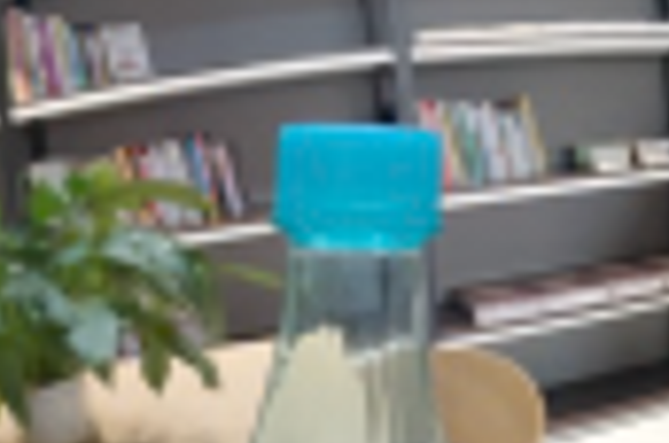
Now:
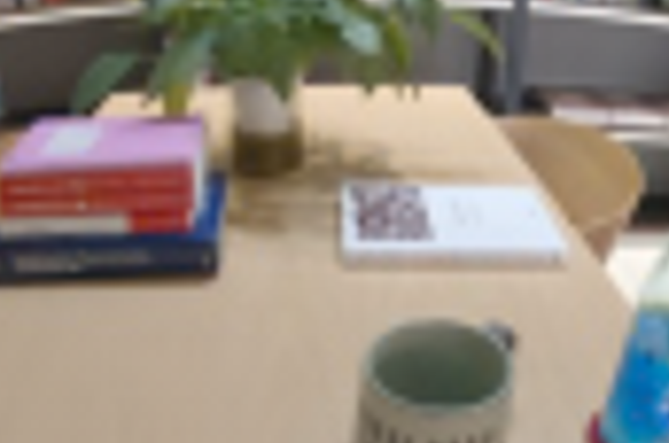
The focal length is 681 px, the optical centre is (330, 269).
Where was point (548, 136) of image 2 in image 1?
[440, 368]
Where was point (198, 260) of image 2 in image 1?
out of view
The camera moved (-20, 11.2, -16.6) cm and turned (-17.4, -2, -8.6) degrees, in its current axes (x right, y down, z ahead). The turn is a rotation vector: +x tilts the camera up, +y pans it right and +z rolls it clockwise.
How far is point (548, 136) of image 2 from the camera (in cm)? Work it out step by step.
In image 1: (440, 368)
Lens distortion: too large to triangulate
Estimated depth: about 117.0 cm
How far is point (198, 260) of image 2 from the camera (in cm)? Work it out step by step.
In image 1: out of view, so can't triangulate
Estimated depth: about 65.8 cm
